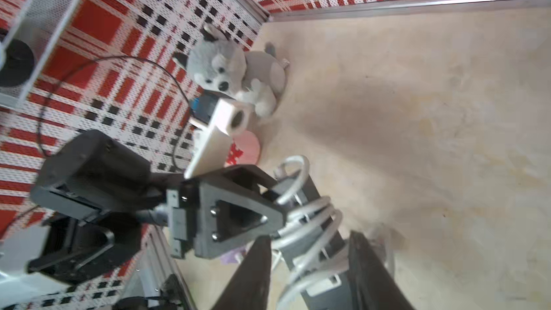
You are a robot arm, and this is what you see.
- What's the image-vertical offset of the strip at 326,299 from the gripper's line in the wrist camera?
A. up: 13 cm
B. down: 13 cm
- B
- How much does the wrist need to advance for the fingertips to be even with the strip at 326,299?
A. 5 cm
B. 3 cm
- A
